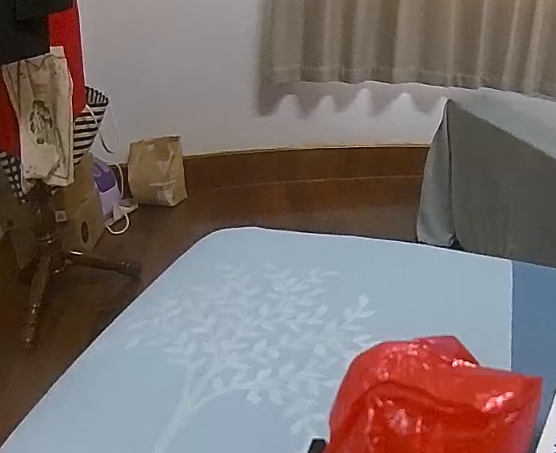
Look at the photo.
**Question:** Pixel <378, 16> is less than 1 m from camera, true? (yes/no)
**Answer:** No

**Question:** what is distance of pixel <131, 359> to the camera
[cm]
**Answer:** 31.1 cm

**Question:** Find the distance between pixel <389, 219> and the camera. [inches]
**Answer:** 72.8 in

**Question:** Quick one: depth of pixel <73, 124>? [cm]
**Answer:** 145.4 cm

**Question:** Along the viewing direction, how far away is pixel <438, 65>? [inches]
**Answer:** 76.2 in

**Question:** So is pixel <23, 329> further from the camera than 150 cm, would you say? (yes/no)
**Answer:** No

